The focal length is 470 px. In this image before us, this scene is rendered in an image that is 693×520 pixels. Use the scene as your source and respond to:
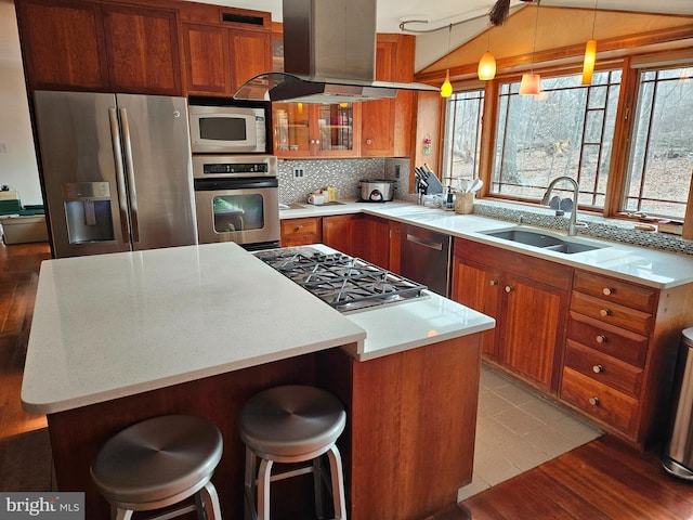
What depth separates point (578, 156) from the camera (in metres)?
3.31

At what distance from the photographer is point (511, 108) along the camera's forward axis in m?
3.77

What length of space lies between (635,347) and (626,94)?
1.64 meters

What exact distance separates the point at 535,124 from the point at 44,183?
11.3 feet

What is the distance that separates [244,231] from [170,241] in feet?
1.83

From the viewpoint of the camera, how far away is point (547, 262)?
266cm

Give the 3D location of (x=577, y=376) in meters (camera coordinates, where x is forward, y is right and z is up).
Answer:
(2.56, 1.25, -0.63)

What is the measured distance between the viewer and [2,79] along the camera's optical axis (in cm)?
744

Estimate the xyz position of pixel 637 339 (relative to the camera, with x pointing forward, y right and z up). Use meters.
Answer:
(2.26, 1.38, -0.38)

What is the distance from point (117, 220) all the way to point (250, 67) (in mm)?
1475

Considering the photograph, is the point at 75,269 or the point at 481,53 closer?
the point at 75,269

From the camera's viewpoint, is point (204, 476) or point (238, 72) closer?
point (204, 476)

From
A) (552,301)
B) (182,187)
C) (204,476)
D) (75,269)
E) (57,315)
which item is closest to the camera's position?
(204,476)

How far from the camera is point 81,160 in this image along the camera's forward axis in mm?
3023

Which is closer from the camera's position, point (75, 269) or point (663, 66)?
point (75, 269)

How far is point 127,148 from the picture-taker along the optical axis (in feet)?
10.2

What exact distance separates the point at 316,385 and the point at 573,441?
4.86 ft

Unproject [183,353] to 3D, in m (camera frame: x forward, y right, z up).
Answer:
(1.29, -0.44, -0.26)

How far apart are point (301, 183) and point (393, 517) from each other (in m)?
3.32

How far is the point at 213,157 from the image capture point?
3469 mm

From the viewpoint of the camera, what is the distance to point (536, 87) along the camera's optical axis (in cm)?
281

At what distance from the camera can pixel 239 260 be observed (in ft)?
7.57

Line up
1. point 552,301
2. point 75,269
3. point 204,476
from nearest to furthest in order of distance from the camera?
point 204,476 → point 75,269 → point 552,301
